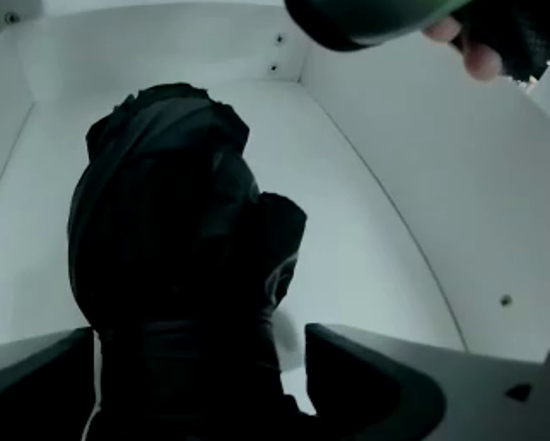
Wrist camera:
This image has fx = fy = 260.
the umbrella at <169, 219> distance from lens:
87 mm
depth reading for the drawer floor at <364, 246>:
201 mm
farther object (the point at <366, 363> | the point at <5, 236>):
The point at <5, 236>
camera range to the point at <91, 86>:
198 mm
